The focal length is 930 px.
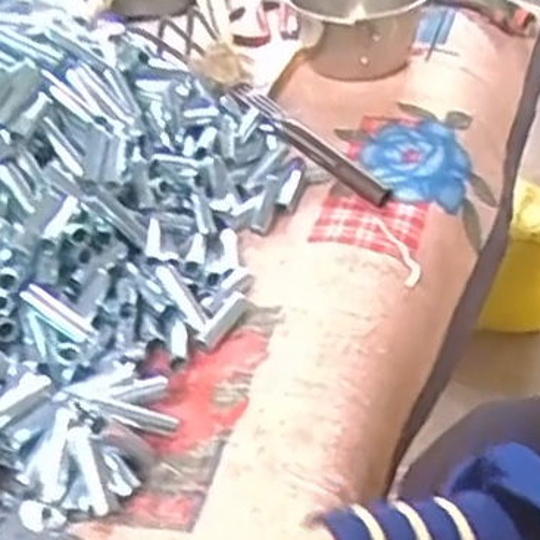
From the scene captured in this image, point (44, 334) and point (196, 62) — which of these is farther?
point (196, 62)

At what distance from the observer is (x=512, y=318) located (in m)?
1.333

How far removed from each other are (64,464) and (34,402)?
0.138ft

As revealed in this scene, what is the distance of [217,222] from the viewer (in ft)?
2.033

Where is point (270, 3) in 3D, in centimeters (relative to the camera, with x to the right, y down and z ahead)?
(0.1, -25.7, 91.4)

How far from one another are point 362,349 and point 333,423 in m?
0.059

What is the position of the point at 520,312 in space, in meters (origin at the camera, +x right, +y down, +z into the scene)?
(0.362, 0.061, 1.326)

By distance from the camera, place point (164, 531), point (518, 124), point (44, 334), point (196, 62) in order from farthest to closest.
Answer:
point (518, 124)
point (196, 62)
point (44, 334)
point (164, 531)

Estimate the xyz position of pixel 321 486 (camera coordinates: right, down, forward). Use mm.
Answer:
(24, 103, 440)

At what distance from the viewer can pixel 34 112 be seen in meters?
0.573

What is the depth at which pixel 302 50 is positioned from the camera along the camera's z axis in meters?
0.814

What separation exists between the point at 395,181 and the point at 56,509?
335 millimetres

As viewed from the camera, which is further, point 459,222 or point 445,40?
point 445,40

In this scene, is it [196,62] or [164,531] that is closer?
[164,531]

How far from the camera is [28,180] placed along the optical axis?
558mm

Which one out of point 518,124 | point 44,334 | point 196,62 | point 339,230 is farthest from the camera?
point 518,124

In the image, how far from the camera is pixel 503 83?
822 millimetres

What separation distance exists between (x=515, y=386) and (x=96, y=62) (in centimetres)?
76.1

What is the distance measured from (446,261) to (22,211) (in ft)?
0.912

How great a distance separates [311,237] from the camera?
60.4cm

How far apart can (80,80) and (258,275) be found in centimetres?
17.3

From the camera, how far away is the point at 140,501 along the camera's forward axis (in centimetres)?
44.3

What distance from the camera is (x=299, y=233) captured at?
611 mm
